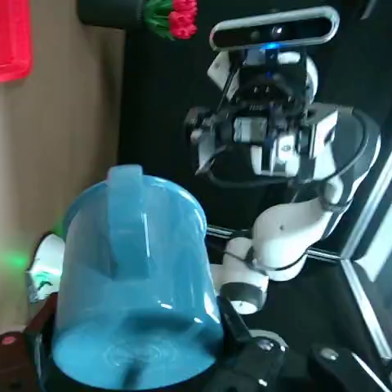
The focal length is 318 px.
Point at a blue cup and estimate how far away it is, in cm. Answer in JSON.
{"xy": [133, 278], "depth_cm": 11.3}
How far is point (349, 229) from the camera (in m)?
1.397
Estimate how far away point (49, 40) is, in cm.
80.9
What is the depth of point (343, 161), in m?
0.400
